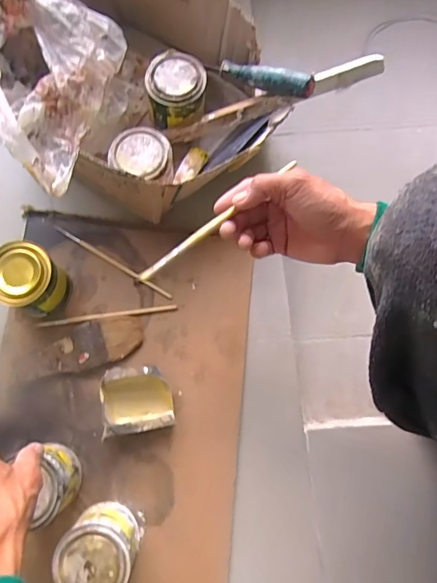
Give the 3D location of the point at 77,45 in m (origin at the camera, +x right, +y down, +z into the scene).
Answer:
(-0.157, -0.273, 0.469)

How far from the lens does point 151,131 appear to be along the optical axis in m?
0.497

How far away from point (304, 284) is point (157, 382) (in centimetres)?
23.6

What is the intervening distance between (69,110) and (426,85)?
0.543 metres

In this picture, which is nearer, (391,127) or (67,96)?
(67,96)

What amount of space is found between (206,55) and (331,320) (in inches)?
16.24

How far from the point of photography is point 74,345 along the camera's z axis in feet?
1.668

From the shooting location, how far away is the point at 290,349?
0.569 m

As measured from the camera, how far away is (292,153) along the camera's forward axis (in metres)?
0.661

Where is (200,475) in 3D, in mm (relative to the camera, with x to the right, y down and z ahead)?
(-22, 215, 498)

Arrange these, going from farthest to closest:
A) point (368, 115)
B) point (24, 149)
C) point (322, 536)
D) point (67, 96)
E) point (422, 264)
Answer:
point (368, 115) > point (322, 536) > point (67, 96) > point (24, 149) > point (422, 264)

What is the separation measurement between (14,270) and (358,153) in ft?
1.711

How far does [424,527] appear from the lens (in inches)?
20.29

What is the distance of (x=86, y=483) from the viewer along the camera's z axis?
19.14 inches

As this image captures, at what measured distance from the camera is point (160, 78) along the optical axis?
0.521 m

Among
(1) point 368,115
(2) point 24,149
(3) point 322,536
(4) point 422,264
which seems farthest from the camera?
(1) point 368,115

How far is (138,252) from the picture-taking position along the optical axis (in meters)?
0.551

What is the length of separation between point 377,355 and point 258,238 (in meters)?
0.222

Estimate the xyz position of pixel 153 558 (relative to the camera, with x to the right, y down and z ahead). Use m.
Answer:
(-0.074, 0.298, 0.472)

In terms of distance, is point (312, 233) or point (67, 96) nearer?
point (312, 233)

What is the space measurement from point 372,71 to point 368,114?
0.396 ft

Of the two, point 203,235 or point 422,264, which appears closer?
point 422,264

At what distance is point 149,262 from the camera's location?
55.3 centimetres
